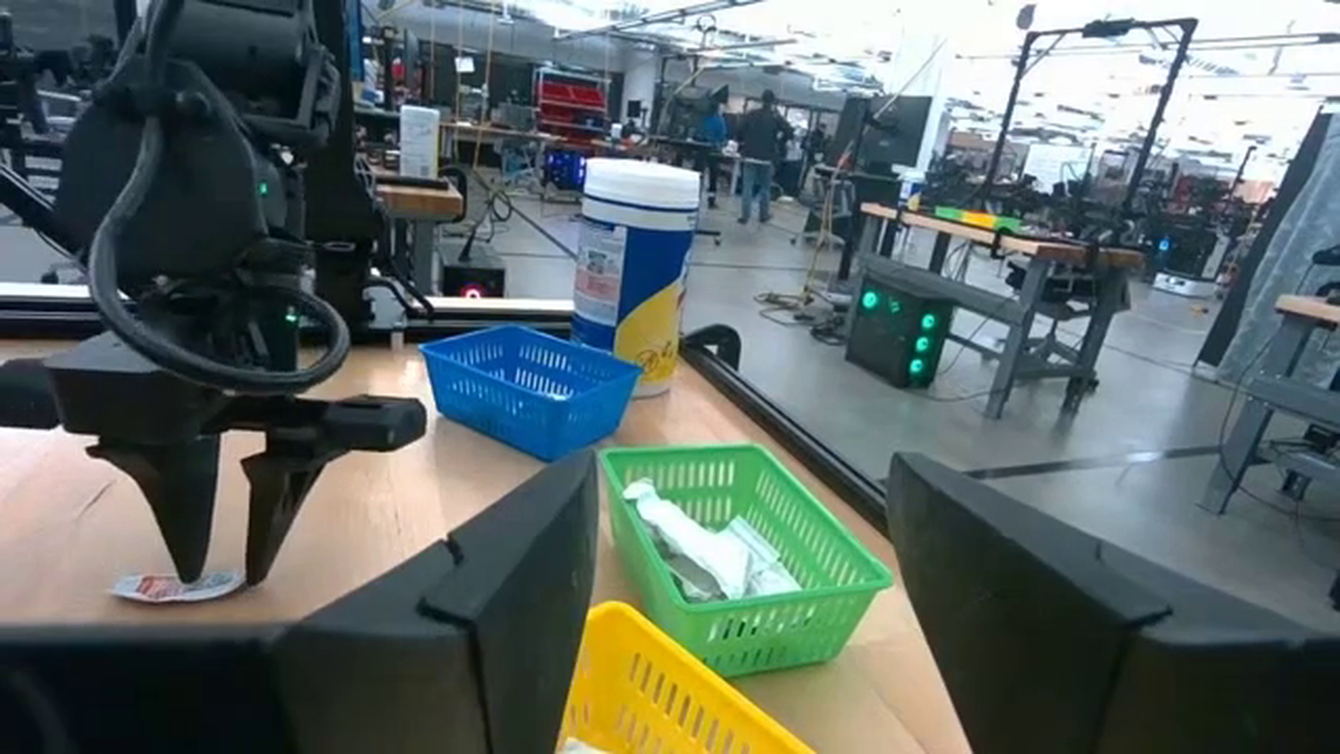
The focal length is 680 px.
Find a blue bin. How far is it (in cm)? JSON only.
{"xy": [518, 405], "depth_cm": 52.1}
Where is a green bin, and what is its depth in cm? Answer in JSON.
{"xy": [750, 635], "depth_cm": 33.6}
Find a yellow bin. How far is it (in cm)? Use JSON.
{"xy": [654, 702], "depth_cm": 26.9}
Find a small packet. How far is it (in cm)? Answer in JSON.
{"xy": [155, 589], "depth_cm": 34.3}
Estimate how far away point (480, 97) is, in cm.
368.6
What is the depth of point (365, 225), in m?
0.66
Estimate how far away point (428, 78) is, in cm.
349.6
